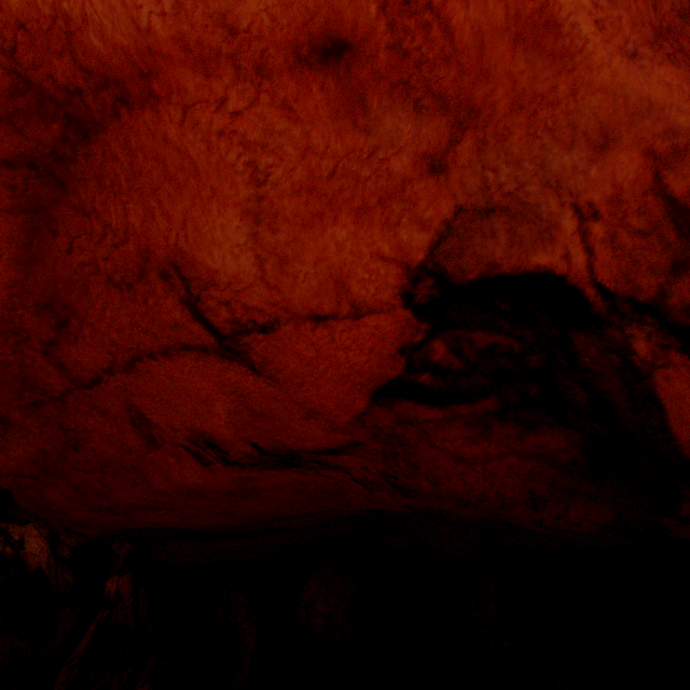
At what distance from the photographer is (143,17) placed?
1.81m

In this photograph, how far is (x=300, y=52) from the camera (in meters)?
1.94

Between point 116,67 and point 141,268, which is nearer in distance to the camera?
point 116,67

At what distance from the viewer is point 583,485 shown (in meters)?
3.33

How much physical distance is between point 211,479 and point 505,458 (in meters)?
3.06

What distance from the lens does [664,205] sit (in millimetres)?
2508

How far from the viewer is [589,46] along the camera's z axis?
211 centimetres

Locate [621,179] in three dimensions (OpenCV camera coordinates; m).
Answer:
(1.96, -1.17, 2.44)

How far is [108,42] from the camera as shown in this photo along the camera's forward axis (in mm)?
1898

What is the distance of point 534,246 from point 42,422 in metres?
4.78

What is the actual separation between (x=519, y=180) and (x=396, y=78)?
3.49 feet

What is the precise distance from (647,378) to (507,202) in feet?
6.27

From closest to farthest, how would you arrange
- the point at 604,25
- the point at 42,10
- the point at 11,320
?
the point at 42,10 < the point at 604,25 < the point at 11,320

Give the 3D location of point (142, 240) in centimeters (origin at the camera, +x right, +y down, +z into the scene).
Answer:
(-145, -75, 248)

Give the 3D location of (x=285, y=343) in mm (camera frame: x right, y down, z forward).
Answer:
(-488, -13, 2816)

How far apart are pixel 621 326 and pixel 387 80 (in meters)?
2.53

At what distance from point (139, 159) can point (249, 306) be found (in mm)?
1166

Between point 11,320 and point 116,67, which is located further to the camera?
point 11,320

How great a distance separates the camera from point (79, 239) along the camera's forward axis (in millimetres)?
2508

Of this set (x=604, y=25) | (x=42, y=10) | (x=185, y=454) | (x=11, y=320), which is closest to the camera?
(x=42, y=10)

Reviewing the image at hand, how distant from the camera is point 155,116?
2.08 metres

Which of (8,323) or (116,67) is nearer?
(116,67)

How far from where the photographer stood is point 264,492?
4258 mm
